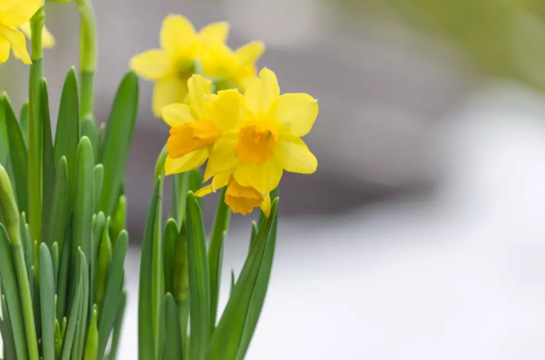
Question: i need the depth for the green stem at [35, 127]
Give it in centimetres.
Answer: 40.7 cm

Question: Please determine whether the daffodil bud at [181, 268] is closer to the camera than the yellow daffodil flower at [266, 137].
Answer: nope

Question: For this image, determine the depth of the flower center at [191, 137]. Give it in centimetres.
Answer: 36.2 cm

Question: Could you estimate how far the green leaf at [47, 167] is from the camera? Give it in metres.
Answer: 0.417 m

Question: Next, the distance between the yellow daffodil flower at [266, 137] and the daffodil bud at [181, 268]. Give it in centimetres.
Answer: 9.2 cm

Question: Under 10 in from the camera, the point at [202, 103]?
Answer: nope

